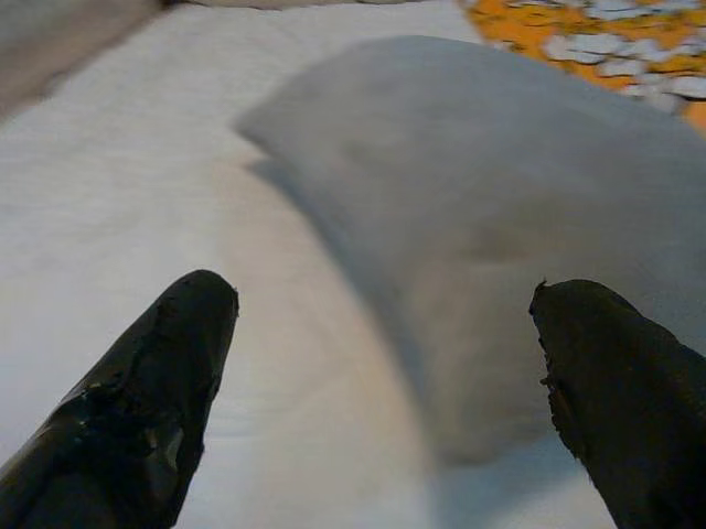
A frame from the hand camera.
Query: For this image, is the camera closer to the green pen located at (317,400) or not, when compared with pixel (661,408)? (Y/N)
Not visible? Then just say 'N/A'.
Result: N/A
